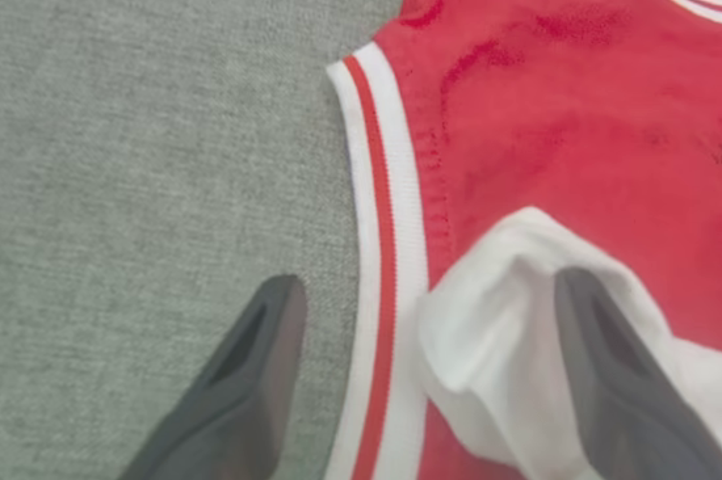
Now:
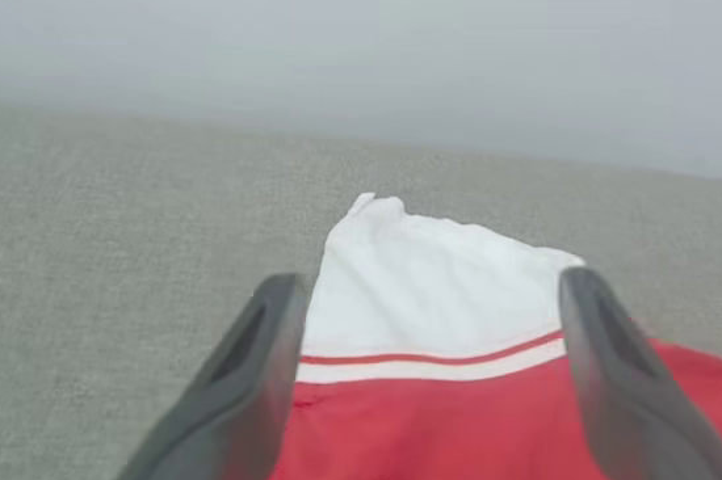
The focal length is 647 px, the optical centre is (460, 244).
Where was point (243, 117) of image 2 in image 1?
out of view
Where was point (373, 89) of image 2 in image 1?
out of view
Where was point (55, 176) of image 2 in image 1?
out of view
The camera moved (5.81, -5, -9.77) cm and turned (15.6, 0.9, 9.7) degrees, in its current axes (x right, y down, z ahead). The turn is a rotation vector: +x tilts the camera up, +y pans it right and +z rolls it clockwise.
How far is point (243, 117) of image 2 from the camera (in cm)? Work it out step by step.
In image 1: out of view, so can't triangulate
Depth: about 59.0 cm
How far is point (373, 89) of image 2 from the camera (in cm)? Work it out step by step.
In image 1: out of view, so can't triangulate
Depth: about 58.6 cm
